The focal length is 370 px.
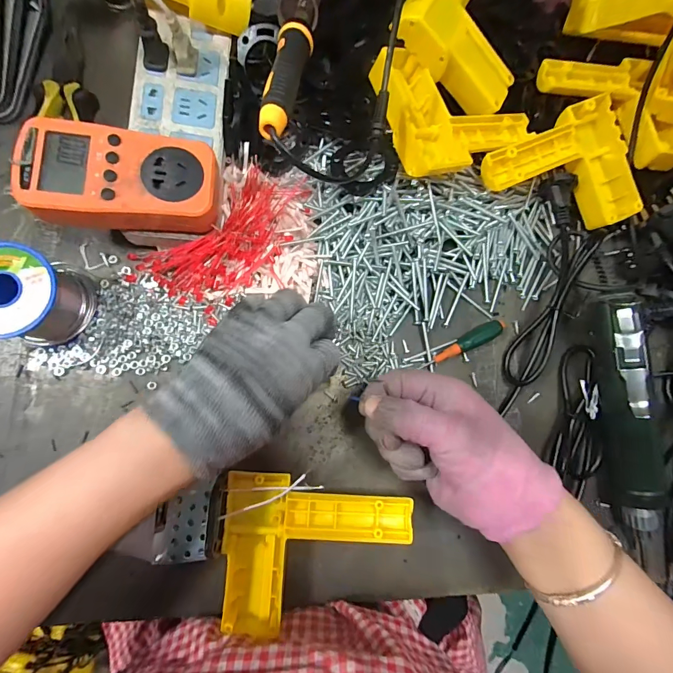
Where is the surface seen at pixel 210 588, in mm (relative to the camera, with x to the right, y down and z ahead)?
(-102, 203, 297)

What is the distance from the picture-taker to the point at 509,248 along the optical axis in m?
0.37

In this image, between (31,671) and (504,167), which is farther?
(31,671)

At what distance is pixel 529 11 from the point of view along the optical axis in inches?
15.18

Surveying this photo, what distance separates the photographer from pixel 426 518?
32.8 centimetres

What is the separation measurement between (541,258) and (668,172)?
163 mm

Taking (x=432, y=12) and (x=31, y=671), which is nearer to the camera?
(x=432, y=12)

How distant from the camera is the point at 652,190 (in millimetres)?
396

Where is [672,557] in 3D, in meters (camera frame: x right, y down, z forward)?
(0.325, 0.213, 0.356)

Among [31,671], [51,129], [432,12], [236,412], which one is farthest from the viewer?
[31,671]

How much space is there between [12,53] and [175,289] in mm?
241

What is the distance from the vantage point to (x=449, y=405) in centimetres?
25.8

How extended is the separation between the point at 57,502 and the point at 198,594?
15.7cm

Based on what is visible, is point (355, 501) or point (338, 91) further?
point (338, 91)

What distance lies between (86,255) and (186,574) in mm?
280

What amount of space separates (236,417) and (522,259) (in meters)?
0.32

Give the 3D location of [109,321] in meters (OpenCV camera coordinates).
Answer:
(-0.189, -0.013, 0.307)

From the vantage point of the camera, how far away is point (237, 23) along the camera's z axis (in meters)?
0.32

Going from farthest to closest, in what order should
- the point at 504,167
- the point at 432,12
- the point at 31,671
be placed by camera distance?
the point at 31,671
the point at 504,167
the point at 432,12

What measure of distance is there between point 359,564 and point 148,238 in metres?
0.33

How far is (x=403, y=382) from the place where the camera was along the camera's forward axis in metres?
0.27

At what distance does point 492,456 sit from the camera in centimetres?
22.6

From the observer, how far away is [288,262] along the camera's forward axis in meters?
0.32
